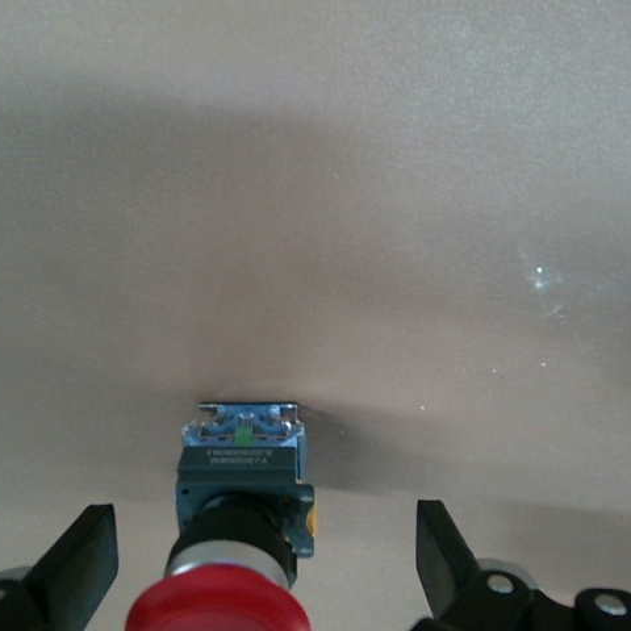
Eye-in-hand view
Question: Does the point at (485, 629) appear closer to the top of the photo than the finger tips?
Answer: no

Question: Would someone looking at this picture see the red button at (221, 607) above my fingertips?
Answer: no

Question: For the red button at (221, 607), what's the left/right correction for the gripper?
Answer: left by 0.5 cm

